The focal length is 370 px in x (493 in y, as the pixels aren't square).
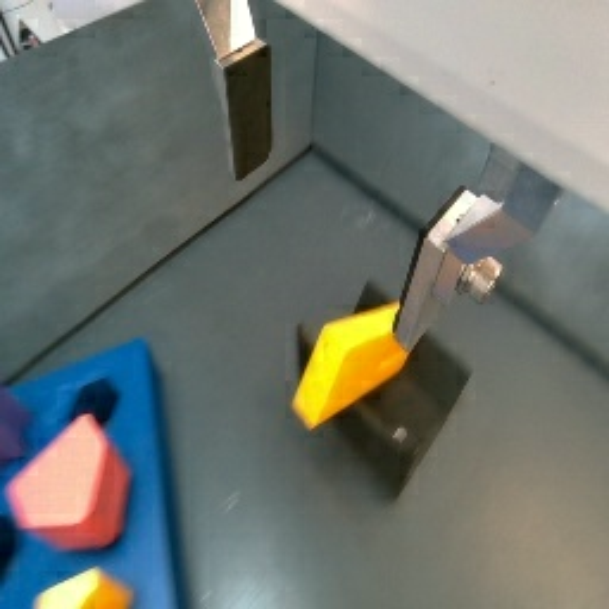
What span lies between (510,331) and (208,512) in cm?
33.5

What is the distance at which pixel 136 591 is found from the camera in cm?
24.7

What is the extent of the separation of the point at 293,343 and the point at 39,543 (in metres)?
0.246

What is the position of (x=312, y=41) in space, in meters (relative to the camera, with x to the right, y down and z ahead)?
(0.023, -0.295, 0.547)

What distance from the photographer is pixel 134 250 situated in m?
0.437

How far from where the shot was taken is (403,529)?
30.8 centimetres

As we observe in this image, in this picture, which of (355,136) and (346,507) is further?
(355,136)

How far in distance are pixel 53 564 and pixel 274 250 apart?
314 mm

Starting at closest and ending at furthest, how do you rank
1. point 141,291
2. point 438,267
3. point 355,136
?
point 438,267
point 141,291
point 355,136

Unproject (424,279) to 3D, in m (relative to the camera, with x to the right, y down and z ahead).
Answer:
(0.038, -0.006, 0.110)

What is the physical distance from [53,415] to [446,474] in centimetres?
34.0

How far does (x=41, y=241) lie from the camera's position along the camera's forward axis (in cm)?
39.2

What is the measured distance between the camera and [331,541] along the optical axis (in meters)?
0.305

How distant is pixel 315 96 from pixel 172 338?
1.118 feet

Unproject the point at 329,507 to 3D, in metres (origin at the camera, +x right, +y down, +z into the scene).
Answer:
(0.028, 0.129, 0.318)

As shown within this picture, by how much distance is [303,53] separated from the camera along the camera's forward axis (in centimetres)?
54.1

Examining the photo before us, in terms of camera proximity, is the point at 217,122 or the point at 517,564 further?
the point at 217,122

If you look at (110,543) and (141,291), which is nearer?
(110,543)

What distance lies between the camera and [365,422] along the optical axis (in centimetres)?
29.8

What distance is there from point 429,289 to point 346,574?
0.245 meters

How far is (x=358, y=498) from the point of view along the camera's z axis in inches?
12.64

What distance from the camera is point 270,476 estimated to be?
332 millimetres

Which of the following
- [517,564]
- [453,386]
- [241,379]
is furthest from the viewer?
[241,379]
